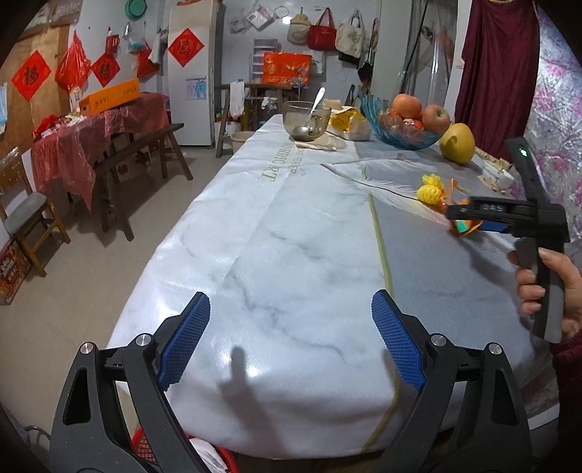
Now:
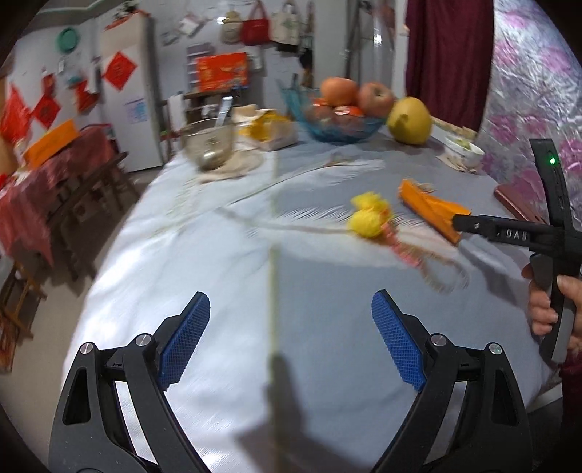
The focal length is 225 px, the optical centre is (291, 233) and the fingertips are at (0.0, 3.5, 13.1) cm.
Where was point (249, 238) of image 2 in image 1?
[350, 186]
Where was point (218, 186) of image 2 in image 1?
[314, 152]
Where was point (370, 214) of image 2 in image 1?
[433, 187]
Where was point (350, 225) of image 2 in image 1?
[418, 195]
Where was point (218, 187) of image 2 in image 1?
[314, 152]
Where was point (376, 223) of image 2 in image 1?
[436, 194]
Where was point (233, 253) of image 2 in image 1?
[340, 192]
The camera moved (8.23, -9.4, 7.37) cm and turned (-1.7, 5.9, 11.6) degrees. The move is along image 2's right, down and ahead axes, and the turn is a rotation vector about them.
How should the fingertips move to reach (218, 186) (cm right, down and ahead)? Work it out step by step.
Same point in image 1: (314, 152)
Lens distortion: too large to triangulate
Depth ≈ 32.8 cm
Right of the camera ≈ -11.3 cm
Down from the camera ≈ -7.4 cm
From the fingertips = (right, down, depth) - fingertips = (-11.3, -7.4, 32.8) - (0.0, 3.5, 13.1) = (-11.3, -10.9, 19.7) cm
Between the fingers? no
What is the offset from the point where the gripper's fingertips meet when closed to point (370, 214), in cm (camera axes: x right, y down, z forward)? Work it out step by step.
Same point in image 1: (433, 187)
Lens distortion: too large to triangulate
Depth ≈ 22.1 cm
Right of the camera ≈ 8.1 cm
Down from the camera ≈ -2.0 cm
From the fingertips = (right, down, depth) - fingertips = (8.1, -2.0, 22.1) - (0.0, 3.5, 13.1) = (8.1, -5.5, 9.0) cm
Between the fingers? no
